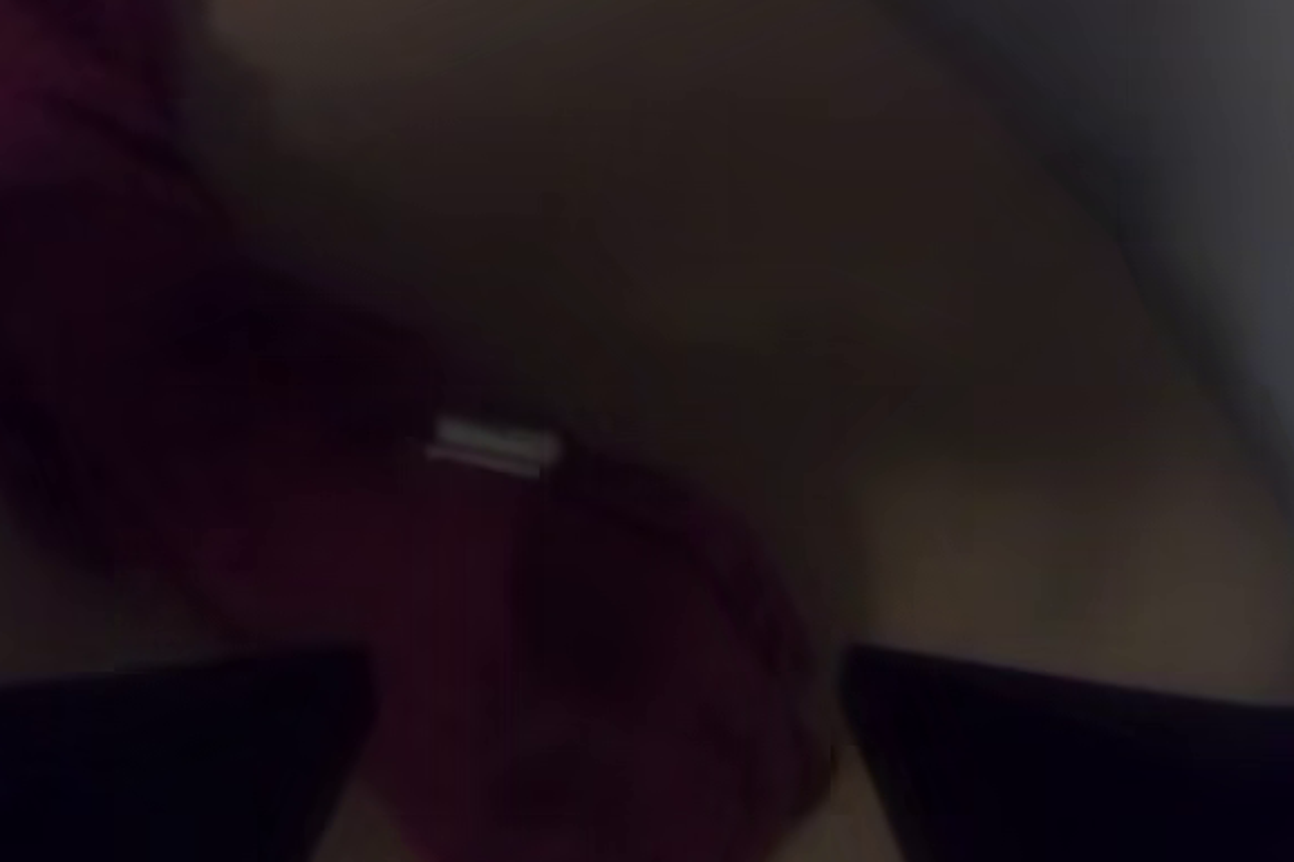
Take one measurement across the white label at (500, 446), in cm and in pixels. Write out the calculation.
Actual size ~ 3.7 cm
Endpoints: (434, 432), (560, 460)
Apparent size = sqrt((560 - 434)**2 + (460 - 432)**2) = 129 px
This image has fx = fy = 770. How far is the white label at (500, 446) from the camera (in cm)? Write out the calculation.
Distance = focal length * actual size / apparent size = 770 * 3.7 / 129 = 22.1 cm
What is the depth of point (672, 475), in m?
0.23
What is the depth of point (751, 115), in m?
0.30
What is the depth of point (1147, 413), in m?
0.30
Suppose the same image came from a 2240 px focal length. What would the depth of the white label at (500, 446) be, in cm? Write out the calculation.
Distance = focal length * actual size / apparent size = 2240 * 3.7 / 129 = 64.2 cm
